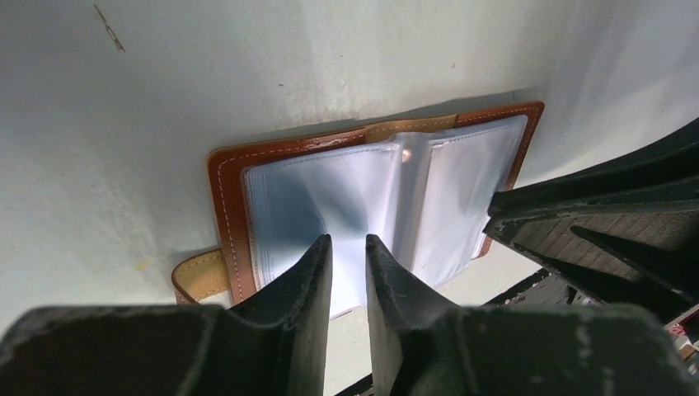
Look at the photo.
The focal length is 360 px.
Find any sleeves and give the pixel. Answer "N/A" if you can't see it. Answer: (330, 190)
